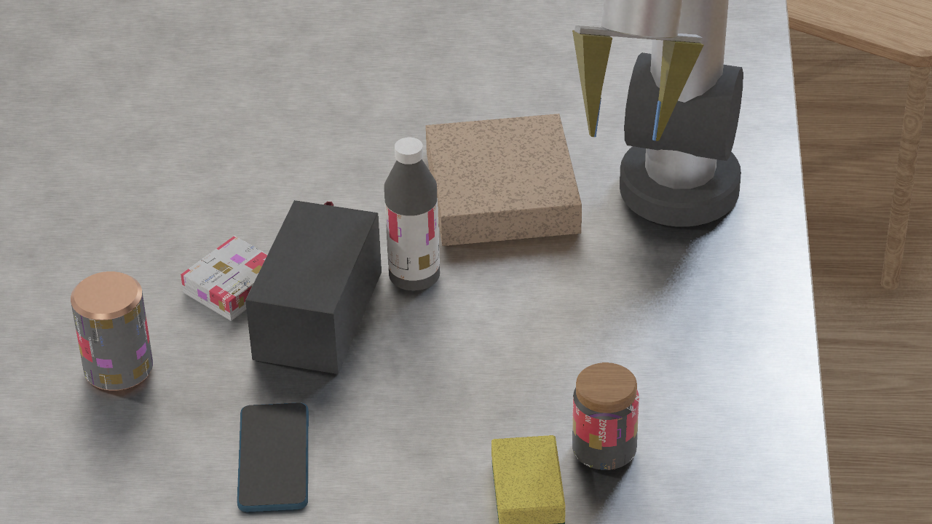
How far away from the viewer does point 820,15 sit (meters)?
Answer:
3.27 meters
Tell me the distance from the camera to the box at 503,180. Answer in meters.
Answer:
2.54 meters
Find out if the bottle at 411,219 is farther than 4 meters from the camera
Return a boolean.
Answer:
False
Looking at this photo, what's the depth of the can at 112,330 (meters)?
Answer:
2.29 meters
